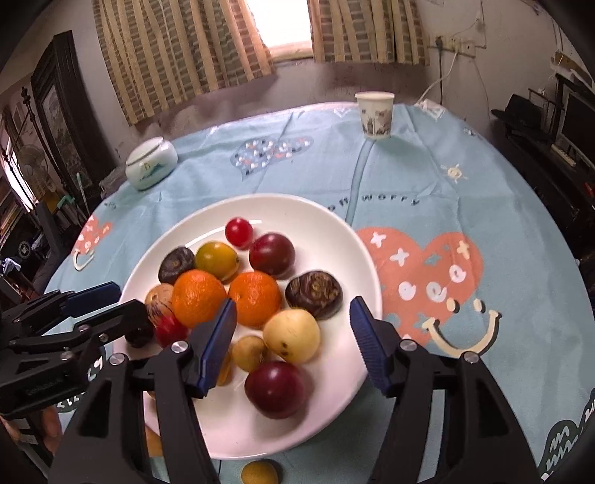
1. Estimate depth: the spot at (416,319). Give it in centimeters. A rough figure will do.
16 cm
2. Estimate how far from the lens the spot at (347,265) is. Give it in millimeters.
188 mm
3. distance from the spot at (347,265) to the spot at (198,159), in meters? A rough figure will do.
0.44 m
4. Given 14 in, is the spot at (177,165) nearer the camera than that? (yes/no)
No
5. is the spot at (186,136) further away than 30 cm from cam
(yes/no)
Yes
